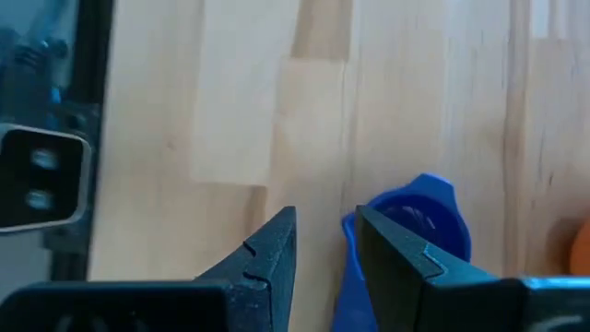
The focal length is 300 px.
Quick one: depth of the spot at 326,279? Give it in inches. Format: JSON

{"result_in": 6.2}

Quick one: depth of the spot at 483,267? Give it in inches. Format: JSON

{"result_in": 6.0}

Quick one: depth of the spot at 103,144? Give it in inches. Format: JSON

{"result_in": 6.5}

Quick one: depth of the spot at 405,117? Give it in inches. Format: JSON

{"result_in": 6.2}

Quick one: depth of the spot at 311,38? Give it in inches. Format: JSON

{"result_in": 6.4}

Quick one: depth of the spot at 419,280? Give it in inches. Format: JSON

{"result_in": 2.4}

